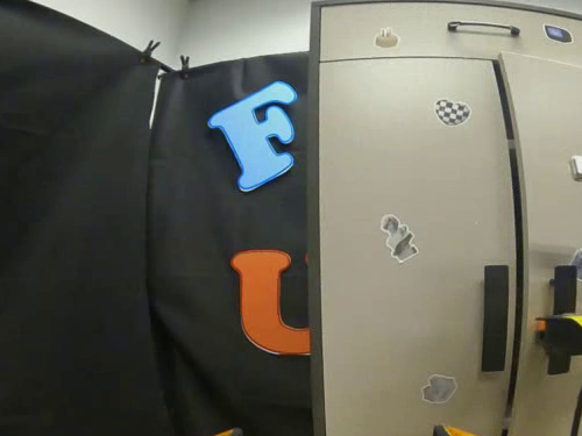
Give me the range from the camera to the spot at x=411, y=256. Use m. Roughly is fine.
0.39 m
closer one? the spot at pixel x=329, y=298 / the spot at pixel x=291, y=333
The spot at pixel x=329, y=298
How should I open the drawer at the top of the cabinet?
Grip its handle and pull gently outward.
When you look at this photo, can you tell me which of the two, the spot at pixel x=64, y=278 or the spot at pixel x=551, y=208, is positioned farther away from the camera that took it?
The spot at pixel x=64, y=278
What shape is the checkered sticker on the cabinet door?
Roughly a heart shape.
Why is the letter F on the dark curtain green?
It isn't green; the F is blue.
